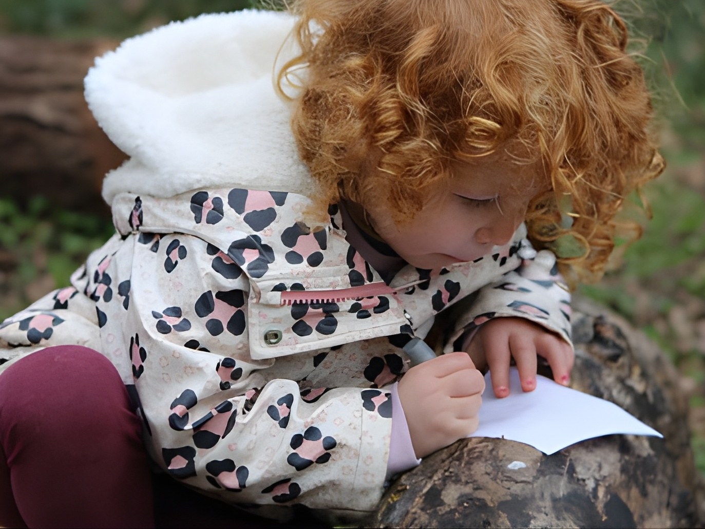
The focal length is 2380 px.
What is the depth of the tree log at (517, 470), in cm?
164.4
